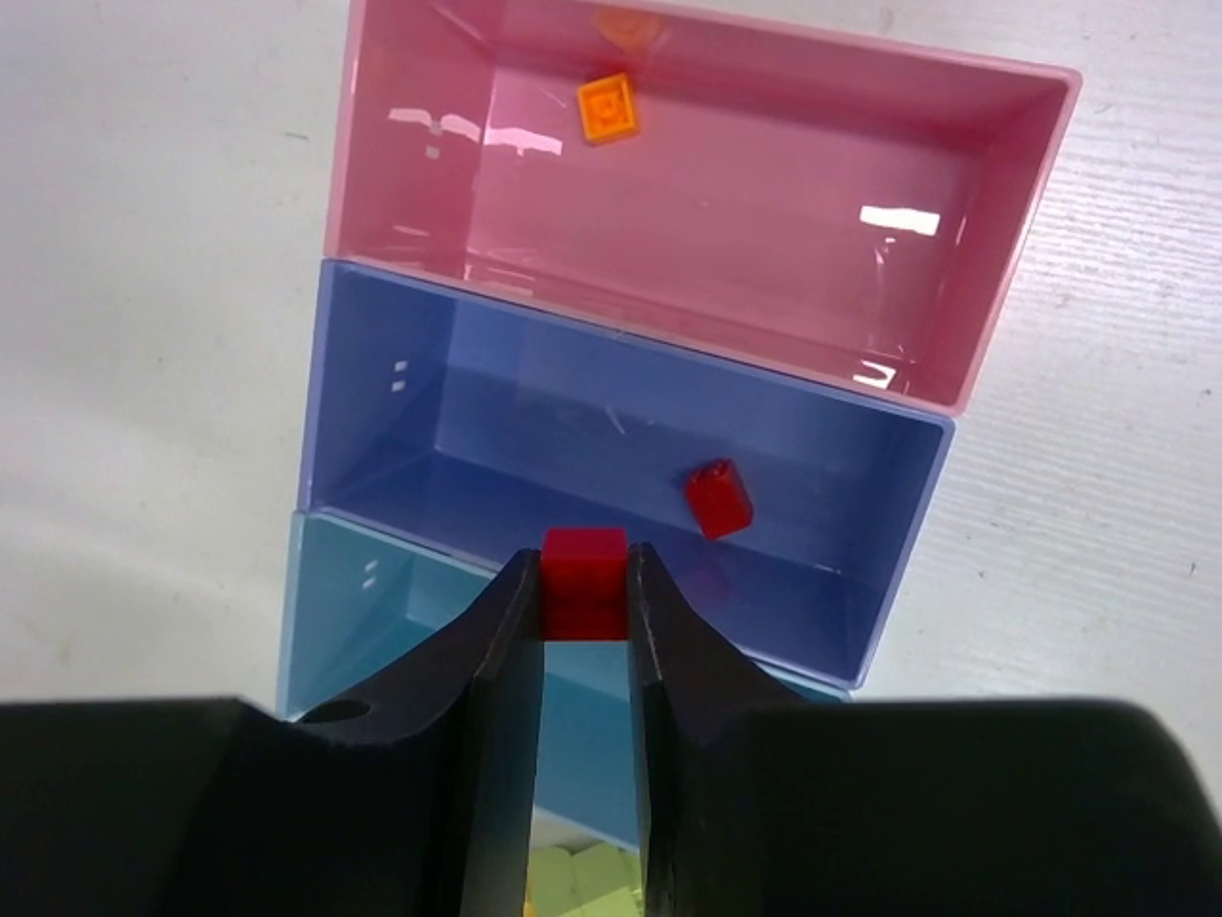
Distance, the dark blue bin at [472, 425] to the pink bin at [816, 205]?
A. 7.4 cm
B. 3.9 cm
C. 14.1 cm
C
Edge to edge, how wide is the red cube at [718, 501] in cm?
1.8 cm.
